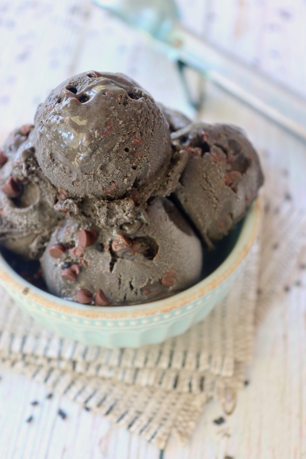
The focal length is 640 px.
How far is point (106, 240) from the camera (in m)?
0.249
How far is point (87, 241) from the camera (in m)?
0.245
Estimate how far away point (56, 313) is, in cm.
25.0
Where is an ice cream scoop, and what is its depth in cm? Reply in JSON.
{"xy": [123, 259], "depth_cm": 25.0}
